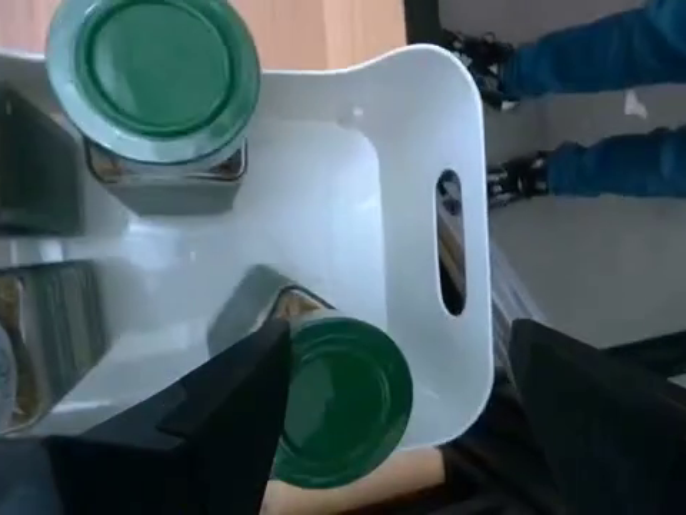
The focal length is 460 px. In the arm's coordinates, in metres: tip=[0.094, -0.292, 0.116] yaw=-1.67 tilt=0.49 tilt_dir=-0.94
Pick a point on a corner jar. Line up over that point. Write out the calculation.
Corner jar: pixel (340, 401)
Going straight down, the gripper lands at: (282, 296)
Error right in the picture ≈ -0.011 m, ignoring height (the point only appears right of the landing spot because of the viewpoint)
Error up in the picture ≈ -0.015 m
Picture right, in the arm's axes = (cos(yaw), sin(yaw)) = (cos(-1.67), sin(-1.67)) = (-0.099, -0.995)
Picture up, in the arm's axes = (-sin(yaw), cos(yaw)) = (0.995, -0.099)
Move = error right · picture right + error up · picture up = -0.011 · (-0.099, -0.995) + (-0.015) · (0.995, -0.099) = (-0.014, 0.012) m
New position = tip + move = (0.094, -0.292) + (-0.014, 0.012) = (0.080, -0.280) m
Distance to move = √((-0.014)² + 0.012²) = 0.018 m
Already lined up (within 0.02 m)? 0.018 < 0.02, so yes
